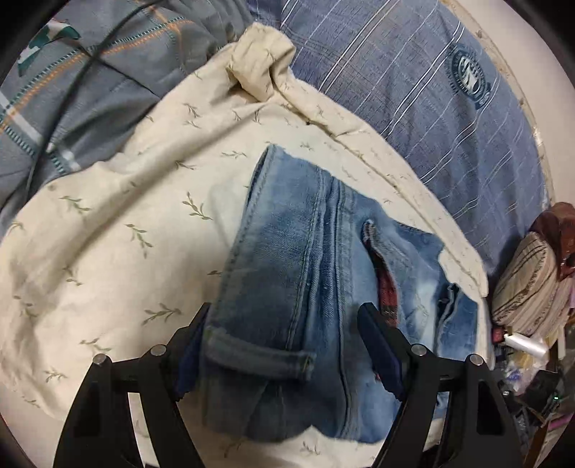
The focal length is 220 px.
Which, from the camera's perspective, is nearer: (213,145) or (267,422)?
(267,422)

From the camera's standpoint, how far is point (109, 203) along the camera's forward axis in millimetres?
102

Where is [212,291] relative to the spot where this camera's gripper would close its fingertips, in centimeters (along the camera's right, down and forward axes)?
(-4.8, -0.7, 0.6)

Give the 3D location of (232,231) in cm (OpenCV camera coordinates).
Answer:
(-3.9, -1.2, 15.6)

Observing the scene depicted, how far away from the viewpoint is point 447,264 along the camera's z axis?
335 mm

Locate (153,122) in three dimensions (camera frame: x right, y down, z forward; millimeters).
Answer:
(-115, -108, 143)

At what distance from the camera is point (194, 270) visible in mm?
134

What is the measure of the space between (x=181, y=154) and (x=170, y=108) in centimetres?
5.4

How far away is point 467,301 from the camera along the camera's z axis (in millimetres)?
259

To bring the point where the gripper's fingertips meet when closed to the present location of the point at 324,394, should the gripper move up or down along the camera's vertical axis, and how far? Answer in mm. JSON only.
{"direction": "down", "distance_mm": 46}

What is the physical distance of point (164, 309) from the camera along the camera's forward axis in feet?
0.38

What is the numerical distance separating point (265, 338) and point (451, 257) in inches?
17.47

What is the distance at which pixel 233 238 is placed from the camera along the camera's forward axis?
15.5 centimetres

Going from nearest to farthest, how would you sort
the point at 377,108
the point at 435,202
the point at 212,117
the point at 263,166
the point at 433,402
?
the point at 433,402, the point at 263,166, the point at 212,117, the point at 377,108, the point at 435,202

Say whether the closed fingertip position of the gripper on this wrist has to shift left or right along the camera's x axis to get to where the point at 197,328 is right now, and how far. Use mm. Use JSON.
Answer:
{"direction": "left", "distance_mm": 39}

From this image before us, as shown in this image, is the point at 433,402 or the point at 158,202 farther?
the point at 158,202

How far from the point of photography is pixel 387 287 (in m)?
0.14

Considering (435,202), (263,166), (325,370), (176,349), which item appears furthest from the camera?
(435,202)

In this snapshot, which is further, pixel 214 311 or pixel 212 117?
pixel 212 117

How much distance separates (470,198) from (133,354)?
2.164ft

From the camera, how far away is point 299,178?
13.4 centimetres

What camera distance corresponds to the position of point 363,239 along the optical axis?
0.15 metres

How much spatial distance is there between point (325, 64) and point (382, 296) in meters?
0.39

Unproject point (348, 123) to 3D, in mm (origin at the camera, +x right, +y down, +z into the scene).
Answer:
(106, -213, 327)

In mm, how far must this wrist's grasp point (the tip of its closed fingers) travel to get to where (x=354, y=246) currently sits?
57

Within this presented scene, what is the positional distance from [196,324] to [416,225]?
347mm

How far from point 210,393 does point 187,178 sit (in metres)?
0.15
